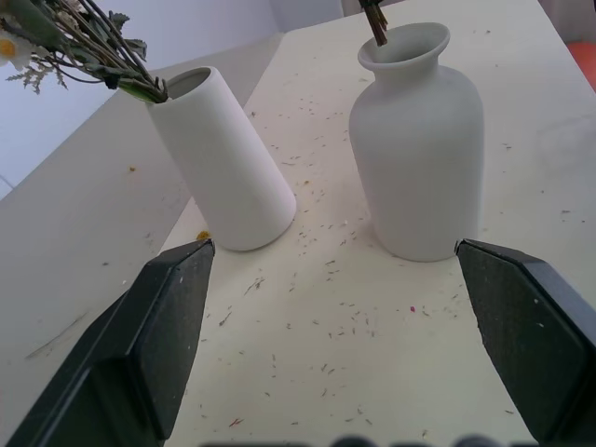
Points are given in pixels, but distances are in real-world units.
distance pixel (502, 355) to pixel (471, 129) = 13.1 centimetres.
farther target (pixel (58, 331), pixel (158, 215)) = Pixel (158, 215).
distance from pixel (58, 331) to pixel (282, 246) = 19.6 centimetres.
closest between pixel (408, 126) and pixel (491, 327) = Pixel (491, 327).
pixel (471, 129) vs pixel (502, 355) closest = Pixel (502, 355).
